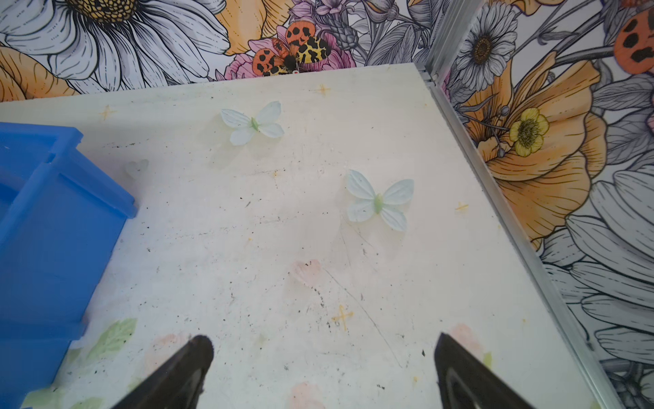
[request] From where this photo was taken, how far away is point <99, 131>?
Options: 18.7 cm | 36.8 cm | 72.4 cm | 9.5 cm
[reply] 36.8 cm
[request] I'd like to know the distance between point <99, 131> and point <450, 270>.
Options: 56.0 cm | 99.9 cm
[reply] 56.0 cm
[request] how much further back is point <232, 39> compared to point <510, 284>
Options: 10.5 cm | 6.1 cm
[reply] 10.5 cm
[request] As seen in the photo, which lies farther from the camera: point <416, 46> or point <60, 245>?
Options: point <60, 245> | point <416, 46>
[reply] point <416, 46>
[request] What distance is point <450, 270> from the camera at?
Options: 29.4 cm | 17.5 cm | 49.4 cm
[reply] 29.4 cm
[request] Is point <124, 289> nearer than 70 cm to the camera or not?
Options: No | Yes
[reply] Yes
